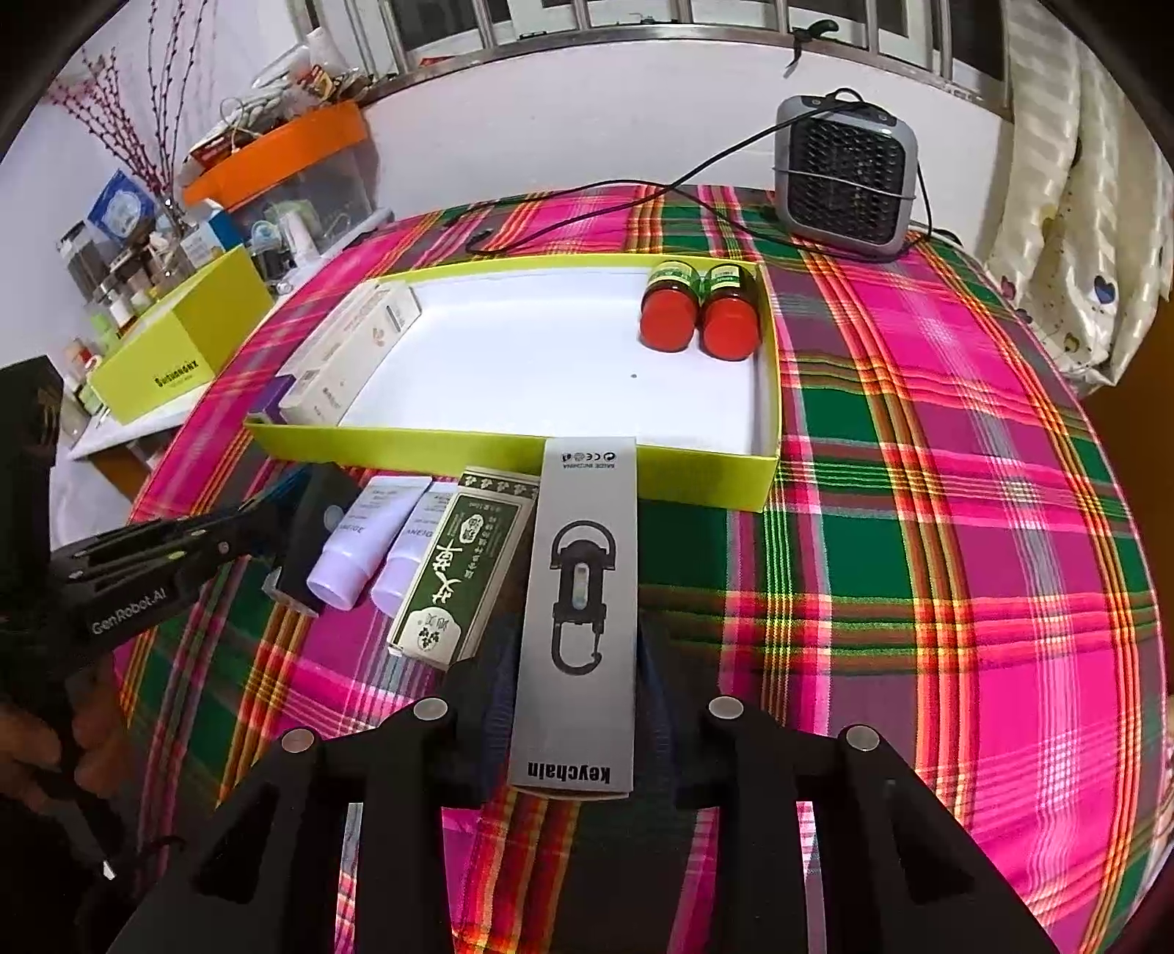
**Question:** From where the camera sits, is the grey keychain box located at (x=577, y=671) farther or closer than the small grey fan heater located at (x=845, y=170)?
**Answer:** Closer.

**Question:** To put the grey keychain box located at (x=577, y=671) where the small grey fan heater is, should it go right or left in the photo?
**Answer:** Right.

**Question:** To land on the grey keychain box located at (x=577, y=671), should the small grey fan heater move up or down on screen?
**Answer:** Down.

**Question:** Quick check: is the grey keychain box located at (x=577, y=671) more than 6 cm wide? Answer yes or no.
**Answer:** No.

